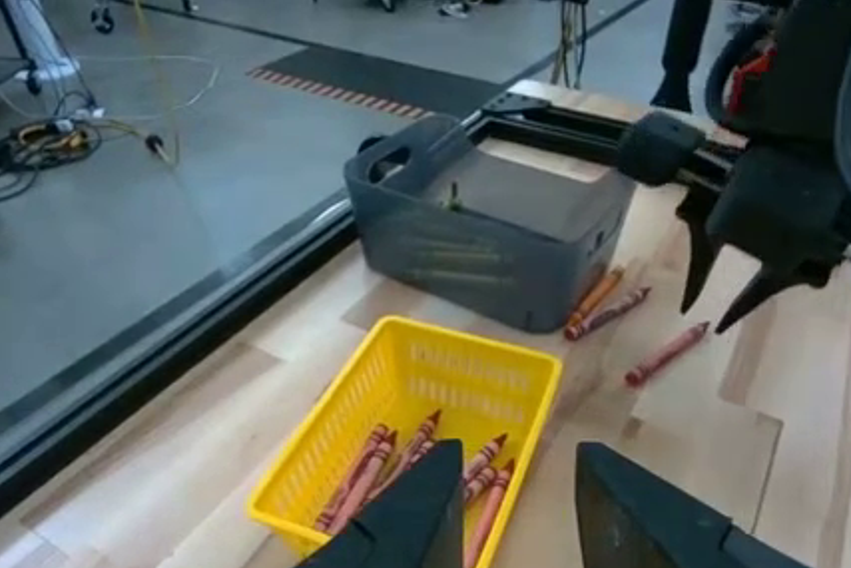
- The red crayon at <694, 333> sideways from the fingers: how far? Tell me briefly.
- My estimate is 6.0in to the right.
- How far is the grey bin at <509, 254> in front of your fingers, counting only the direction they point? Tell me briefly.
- 13.1in forward.
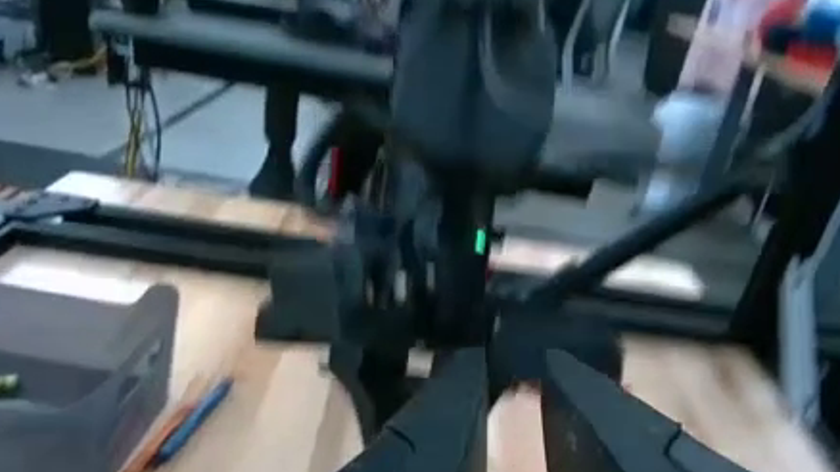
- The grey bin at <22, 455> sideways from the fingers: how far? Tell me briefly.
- My estimate is 9.4in to the left.
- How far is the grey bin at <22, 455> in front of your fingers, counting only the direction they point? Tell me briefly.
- 6.7in forward.
